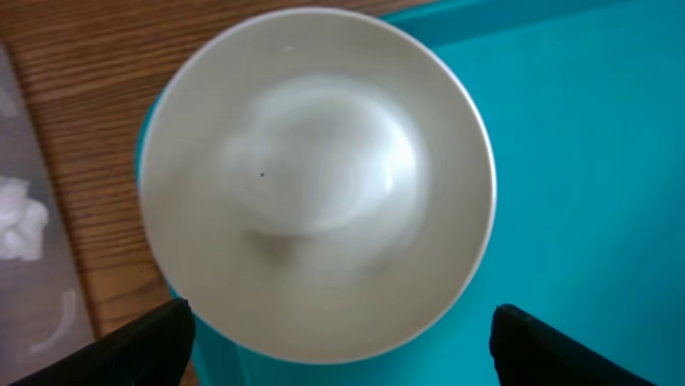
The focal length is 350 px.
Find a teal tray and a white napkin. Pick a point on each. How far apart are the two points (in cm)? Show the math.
Teal tray: pixel (567, 65), depth: about 15.0 cm
White napkin: pixel (23, 210), depth: about 15.7 cm
Gap in the image plane: about 25.1 cm
Depth gap = 15.7 - 15.0 = 0.7 cm
Total distance = sqrt(gap in the image plane^2 + depth gap^2) = sqrt(25.1^2 + 0.7^2) = 25.1 cm
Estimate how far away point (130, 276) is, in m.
0.176
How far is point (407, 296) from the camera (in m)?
0.136
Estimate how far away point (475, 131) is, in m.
0.114
